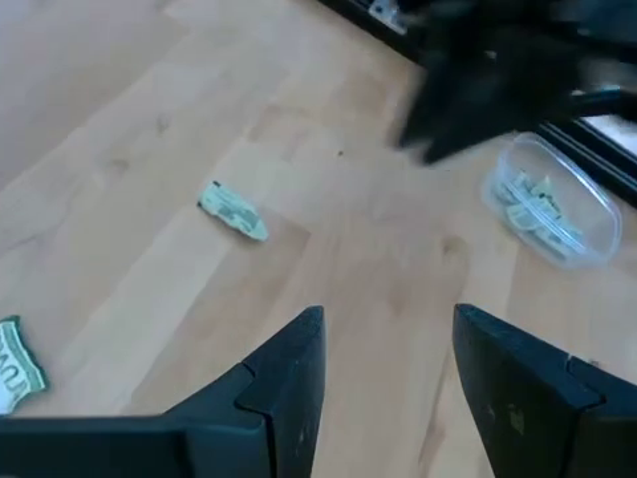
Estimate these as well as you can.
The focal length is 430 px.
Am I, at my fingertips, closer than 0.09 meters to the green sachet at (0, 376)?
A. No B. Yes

A

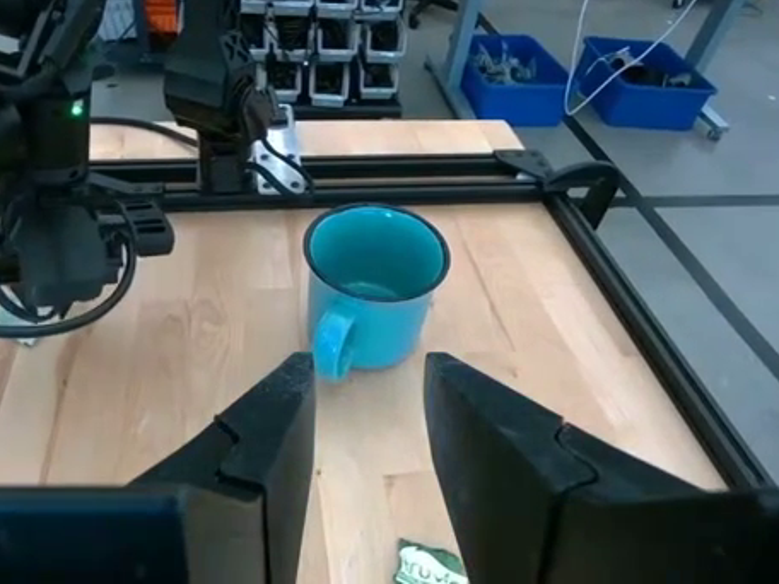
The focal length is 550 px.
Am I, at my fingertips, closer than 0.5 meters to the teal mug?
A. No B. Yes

B

